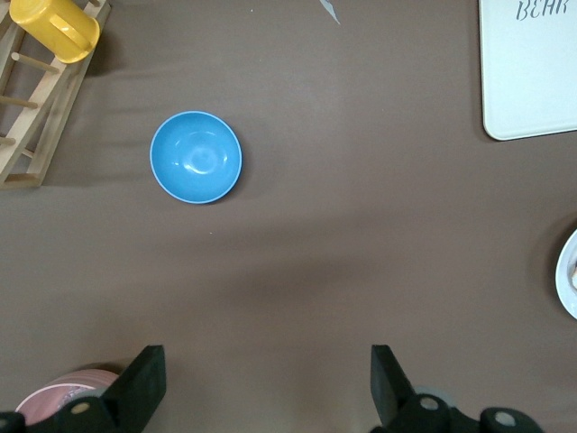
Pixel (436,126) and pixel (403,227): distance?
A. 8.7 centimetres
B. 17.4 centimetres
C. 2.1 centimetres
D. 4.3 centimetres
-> B
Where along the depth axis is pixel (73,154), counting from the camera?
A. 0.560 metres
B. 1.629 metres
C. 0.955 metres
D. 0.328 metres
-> A
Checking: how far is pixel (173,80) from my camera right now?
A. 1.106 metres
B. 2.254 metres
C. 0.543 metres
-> C
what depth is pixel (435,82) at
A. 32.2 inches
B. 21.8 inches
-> B
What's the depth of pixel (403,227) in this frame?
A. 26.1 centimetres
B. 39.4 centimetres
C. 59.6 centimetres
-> C
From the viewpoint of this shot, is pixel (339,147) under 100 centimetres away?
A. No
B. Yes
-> B
